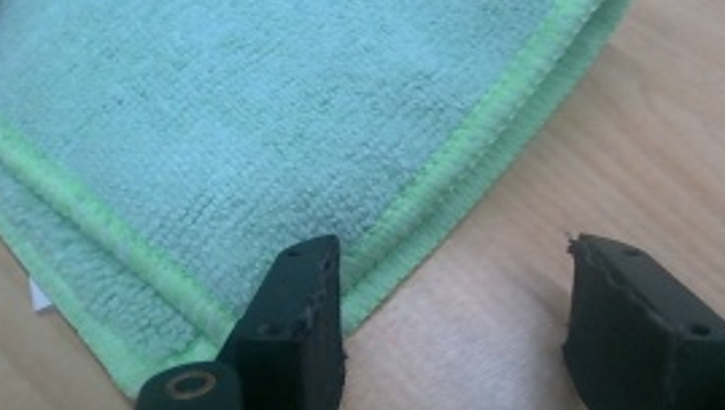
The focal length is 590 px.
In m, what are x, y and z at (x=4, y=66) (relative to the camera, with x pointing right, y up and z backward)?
(-0.078, 0.030, -0.135)

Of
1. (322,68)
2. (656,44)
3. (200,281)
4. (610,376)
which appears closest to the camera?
(610,376)

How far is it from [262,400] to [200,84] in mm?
61

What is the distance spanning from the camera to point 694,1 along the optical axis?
146 millimetres

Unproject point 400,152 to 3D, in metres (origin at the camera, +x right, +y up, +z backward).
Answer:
(0.007, 0.010, -0.112)

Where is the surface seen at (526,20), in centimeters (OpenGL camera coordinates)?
(3.1, 3.5, -11.1)

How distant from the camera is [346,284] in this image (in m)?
0.110

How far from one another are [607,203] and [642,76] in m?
0.037

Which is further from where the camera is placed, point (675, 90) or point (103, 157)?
point (675, 90)

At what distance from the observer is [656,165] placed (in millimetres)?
123

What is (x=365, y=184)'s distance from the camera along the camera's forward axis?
0.111m

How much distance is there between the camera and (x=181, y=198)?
0.353 feet

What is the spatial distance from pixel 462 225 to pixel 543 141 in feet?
0.092

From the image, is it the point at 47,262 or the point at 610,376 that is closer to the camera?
the point at 610,376

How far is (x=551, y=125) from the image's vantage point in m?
0.130

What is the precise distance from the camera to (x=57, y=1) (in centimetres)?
13.8

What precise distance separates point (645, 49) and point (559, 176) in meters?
0.044

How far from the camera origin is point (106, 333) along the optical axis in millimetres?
104

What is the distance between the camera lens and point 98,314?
0.106 meters

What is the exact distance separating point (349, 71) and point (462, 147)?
2.7cm

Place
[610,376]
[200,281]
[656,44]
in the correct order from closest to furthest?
[610,376] < [200,281] < [656,44]

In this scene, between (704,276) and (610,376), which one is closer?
(610,376)

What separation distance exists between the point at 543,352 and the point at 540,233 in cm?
2.5
